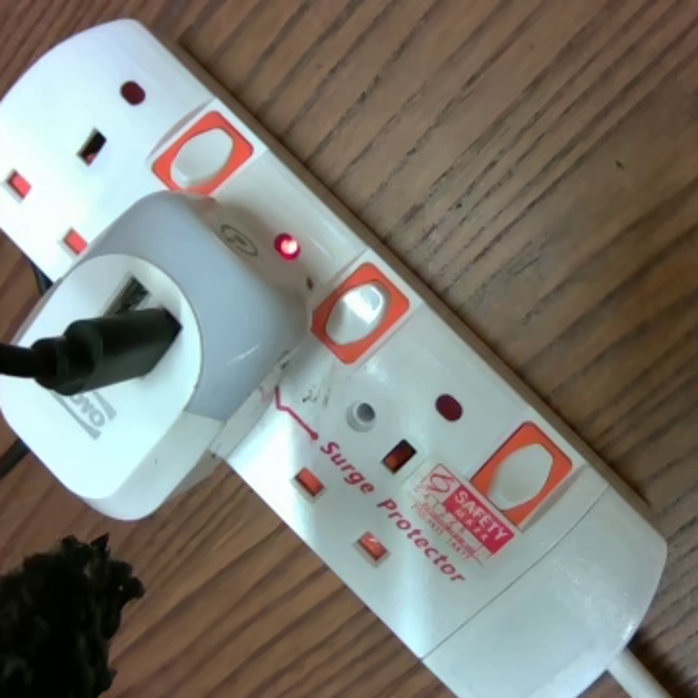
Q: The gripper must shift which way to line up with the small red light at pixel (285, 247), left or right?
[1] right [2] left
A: 2
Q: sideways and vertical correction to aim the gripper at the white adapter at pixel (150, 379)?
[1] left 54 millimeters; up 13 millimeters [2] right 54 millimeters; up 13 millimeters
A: 1
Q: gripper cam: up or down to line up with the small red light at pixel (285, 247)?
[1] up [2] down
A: 1
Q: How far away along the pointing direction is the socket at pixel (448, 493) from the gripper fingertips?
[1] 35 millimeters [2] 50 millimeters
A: 2
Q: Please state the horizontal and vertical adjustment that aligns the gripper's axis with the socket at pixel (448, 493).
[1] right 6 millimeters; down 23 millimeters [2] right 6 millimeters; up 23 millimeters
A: 1
